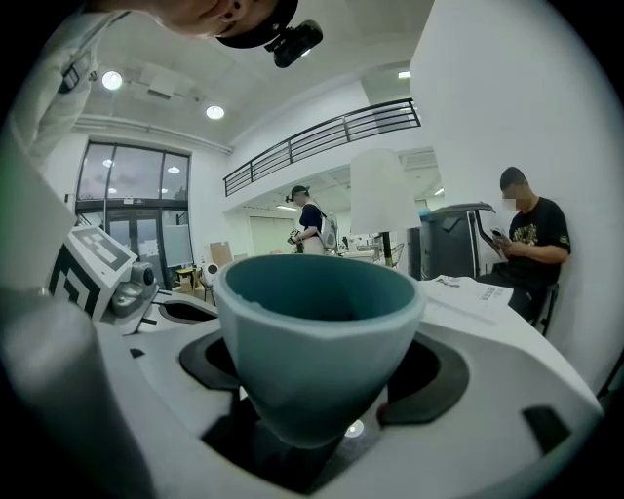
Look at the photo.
estimated 3D distance, the spot at pixel (315, 189) to the spot at pixel (312, 295)	4.34 meters
estimated 3D distance, the spot at pixel (225, 137) to the spot at pixel (269, 201)	3.00 meters
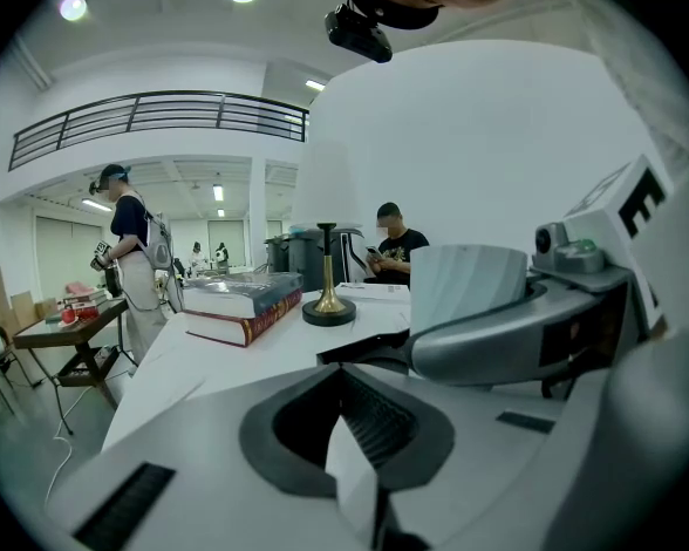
estimated 3D distance, the spot at pixel (241, 155) to the spot at pixel (217, 178)	1.18 meters
estimated 3D distance, the spot at pixel (278, 231) to the spot at pixel (293, 167)	3.10 meters
